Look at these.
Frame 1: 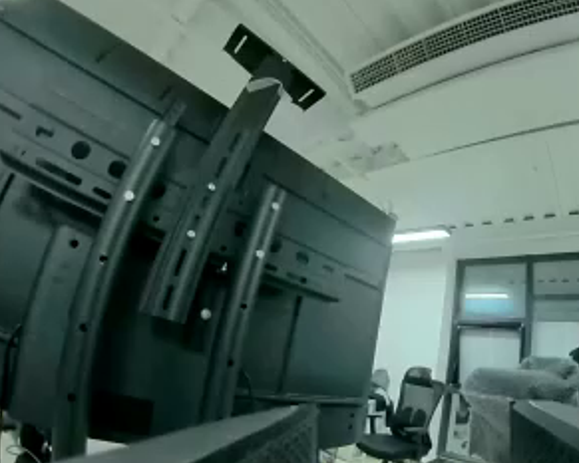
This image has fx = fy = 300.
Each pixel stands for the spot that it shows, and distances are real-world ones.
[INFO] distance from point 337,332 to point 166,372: 16.1 in
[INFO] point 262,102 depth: 25.6 in
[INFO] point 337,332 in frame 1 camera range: 29.5 in
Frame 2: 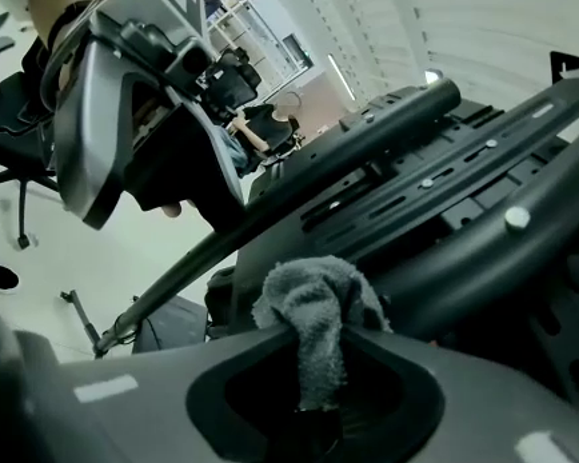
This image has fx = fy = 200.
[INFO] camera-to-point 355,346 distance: 3.1 in
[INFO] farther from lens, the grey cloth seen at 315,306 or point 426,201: Point 426,201
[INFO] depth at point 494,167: 5.0 in
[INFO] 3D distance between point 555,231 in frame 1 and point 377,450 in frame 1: 114.3 in
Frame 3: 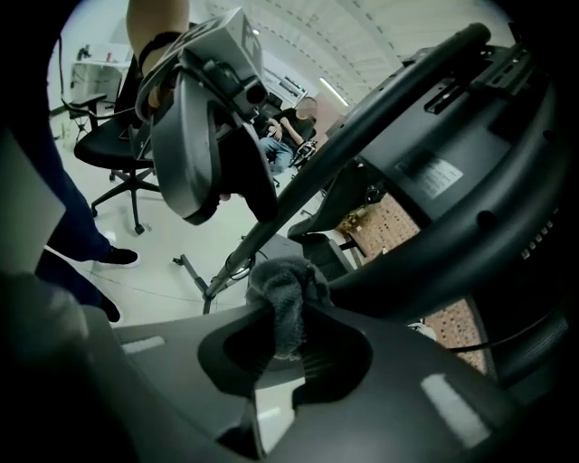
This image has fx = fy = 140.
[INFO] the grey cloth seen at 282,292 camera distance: 3.7 in
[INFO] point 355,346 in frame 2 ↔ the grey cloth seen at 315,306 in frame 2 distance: 1.1 in
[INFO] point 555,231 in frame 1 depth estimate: 93.4 in
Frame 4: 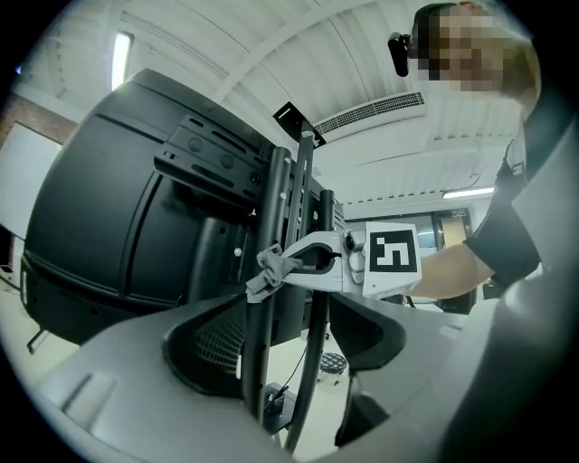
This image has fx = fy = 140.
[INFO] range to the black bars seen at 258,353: 7.1 in
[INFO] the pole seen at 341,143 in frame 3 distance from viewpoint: 7.4 in
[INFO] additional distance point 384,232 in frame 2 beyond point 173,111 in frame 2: 2.2 in
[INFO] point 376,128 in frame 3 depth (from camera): 6.3 in
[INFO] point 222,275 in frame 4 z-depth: 10.3 in
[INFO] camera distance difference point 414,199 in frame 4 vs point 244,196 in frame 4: 88.1 in
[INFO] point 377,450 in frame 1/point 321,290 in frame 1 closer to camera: Point 321,290 in frame 1
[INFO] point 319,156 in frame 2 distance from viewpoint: 10.0 in
